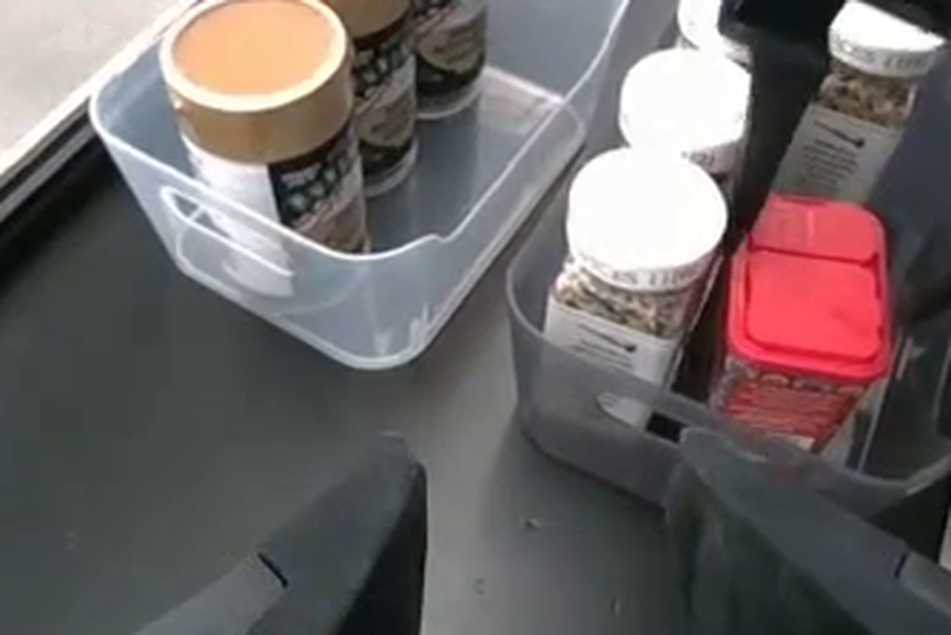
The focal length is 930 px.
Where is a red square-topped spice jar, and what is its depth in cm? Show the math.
Position in the image: (807, 331)
Endpoints: (728, 313), (889, 335)
Size in the image = √((889 − 728)² + (335 − 313)²) = 162 px
Real size ≈ 4.5 cm
Distance = focal length × real size ÷ size in the image = 930 × 4.5 ÷ 162 = 25.8 cm
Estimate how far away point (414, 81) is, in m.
0.377
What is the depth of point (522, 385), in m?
0.314
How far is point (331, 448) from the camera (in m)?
0.344
